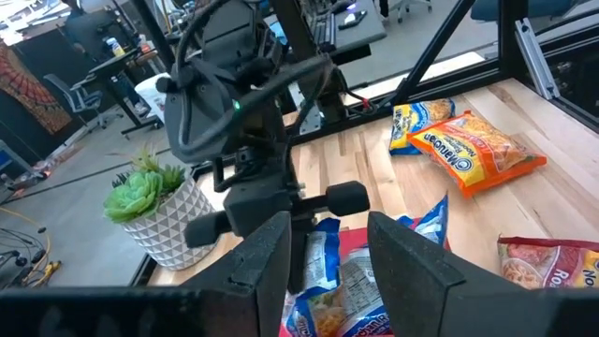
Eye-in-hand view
Query: Answer this for the image: point (343, 304) closer to the camera than point (475, 63)? True or false?
Result: True
Query: Could you estimate how far point (44, 220) is from the camera?
Result: 3168 millimetres
Query: Measure how far point (44, 220) and point (258, 216) are from each other.
Result: 4002 millimetres
Query: How far apart, point to point, are point (234, 28) and point (343, 304)?
Result: 280 millimetres
Query: How far from the camera would you say point (234, 28) is?
Result: 284 millimetres
Query: From this vantage point, how far off is point (26, 44)?
Result: 4453 millimetres
